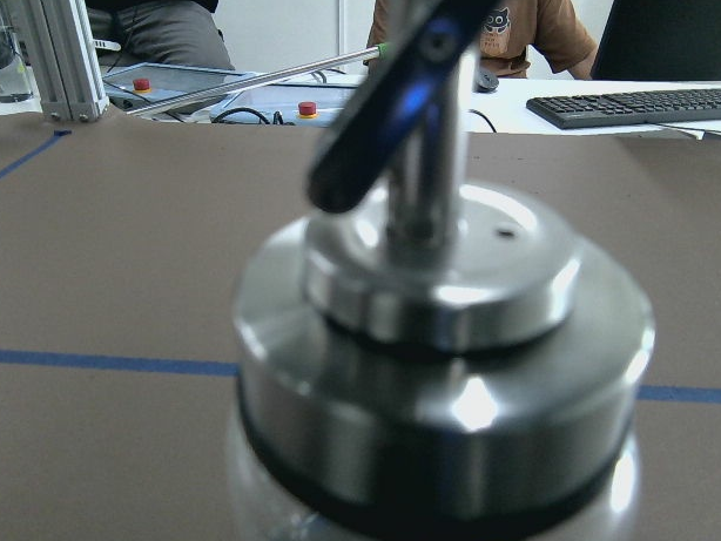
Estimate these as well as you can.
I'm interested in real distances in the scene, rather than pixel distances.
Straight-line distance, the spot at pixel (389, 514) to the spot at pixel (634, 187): 508 mm.
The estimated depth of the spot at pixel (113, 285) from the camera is 355 mm.
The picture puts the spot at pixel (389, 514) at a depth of 70 mm.
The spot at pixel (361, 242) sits 70 mm from the camera.
